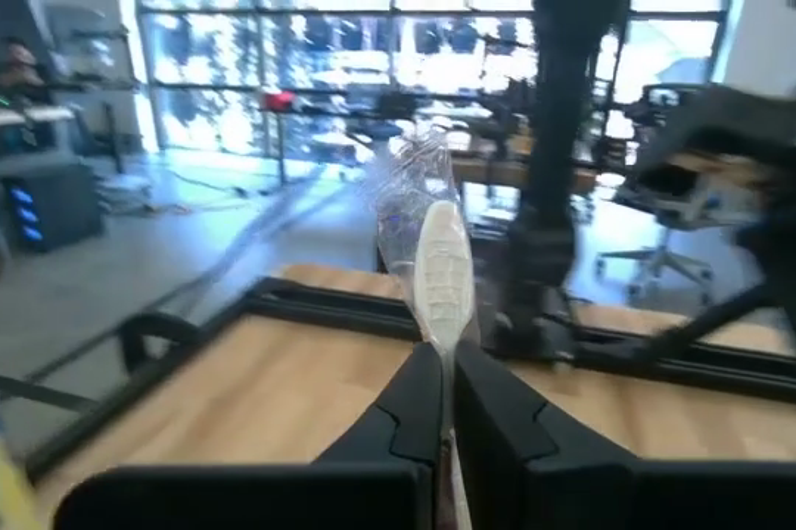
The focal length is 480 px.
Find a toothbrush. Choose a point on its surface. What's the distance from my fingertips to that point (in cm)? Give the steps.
Where the fingertips would meet: at (448, 353), depth ≈ 11.0 cm
Toothbrush: at (445, 287), depth ≈ 11.1 cm
Ahead = object depth − fingertip depth = 11.1 − 11.0 = 0.1 cm
Right of the fingertips ≈ 0.0 cm
Down from the fingertips ≈ -1.5 cm
Total distance = √(ahead² + right² + down²) = √(0.1² + 0.0² + (-1.5)²) = 1.5 cm
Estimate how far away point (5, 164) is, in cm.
299.4
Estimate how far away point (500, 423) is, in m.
0.068
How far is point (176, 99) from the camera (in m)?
4.594
